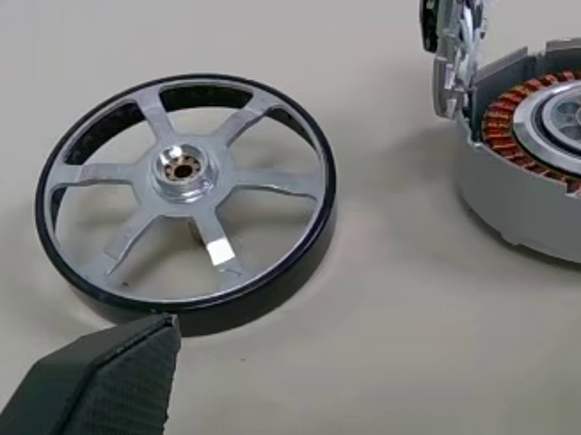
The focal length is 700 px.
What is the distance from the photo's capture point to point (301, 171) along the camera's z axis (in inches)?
9.03

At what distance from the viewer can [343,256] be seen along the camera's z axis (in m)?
0.203

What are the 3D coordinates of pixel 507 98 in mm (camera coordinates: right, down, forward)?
(69, -38, 221)

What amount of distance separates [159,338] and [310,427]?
7.1 cm

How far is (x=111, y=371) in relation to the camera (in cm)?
7.8

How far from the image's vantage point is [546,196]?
177 mm

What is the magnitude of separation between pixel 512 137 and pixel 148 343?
14.6 centimetres

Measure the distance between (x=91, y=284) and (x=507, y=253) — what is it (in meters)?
0.115

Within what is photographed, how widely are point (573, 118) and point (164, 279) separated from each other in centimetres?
13.0

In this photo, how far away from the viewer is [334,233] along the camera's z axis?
21.1 cm

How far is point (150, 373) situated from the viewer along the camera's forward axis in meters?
0.092

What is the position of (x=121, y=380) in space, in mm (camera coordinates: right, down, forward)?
(-19, 19, 81)

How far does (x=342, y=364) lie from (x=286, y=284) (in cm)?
2.8

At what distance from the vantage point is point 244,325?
18.6 cm

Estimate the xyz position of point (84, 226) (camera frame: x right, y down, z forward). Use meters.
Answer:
(-0.063, 0.003, 0.221)

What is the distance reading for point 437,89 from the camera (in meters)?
0.175

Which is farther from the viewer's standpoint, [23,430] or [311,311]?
[311,311]

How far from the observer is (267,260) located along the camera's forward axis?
0.663 feet

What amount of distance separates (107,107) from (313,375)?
0.104 meters
